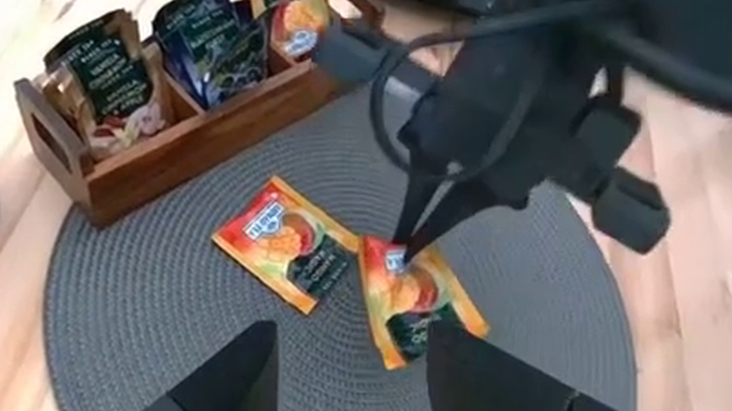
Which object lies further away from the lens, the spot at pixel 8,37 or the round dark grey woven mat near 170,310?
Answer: That's the spot at pixel 8,37.
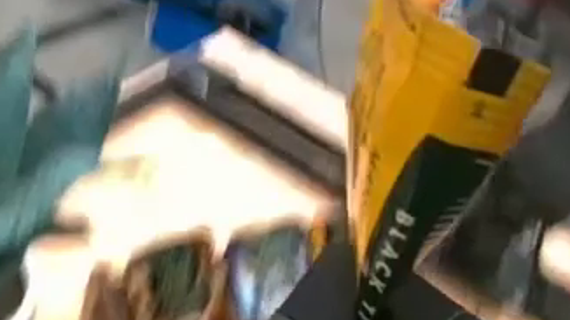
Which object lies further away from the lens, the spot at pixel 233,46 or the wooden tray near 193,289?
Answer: That's the spot at pixel 233,46.
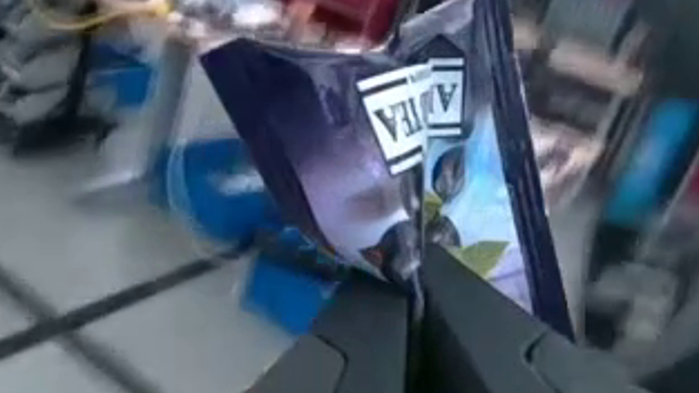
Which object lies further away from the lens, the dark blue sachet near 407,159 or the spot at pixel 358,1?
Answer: That's the spot at pixel 358,1.
